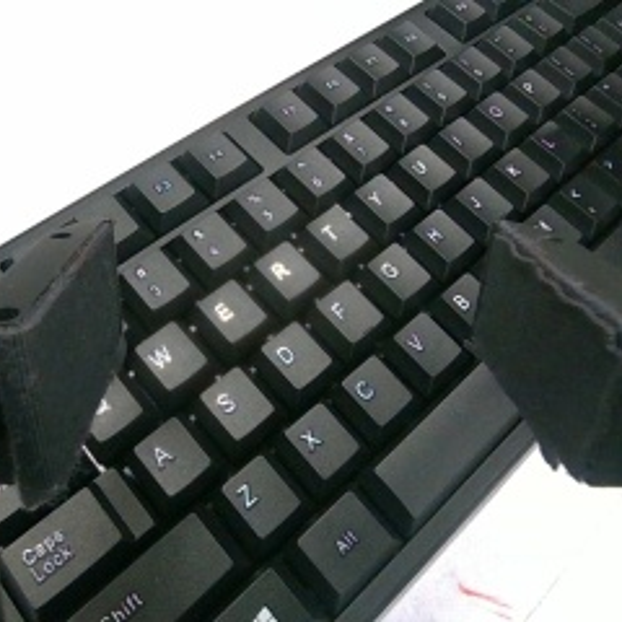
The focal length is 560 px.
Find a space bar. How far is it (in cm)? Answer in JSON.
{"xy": [449, 441], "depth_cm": 13.4}
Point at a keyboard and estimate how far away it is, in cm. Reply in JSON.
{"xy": [309, 434], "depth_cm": 13.0}
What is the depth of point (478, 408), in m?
0.138
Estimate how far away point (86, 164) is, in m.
0.183
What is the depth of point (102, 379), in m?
0.101
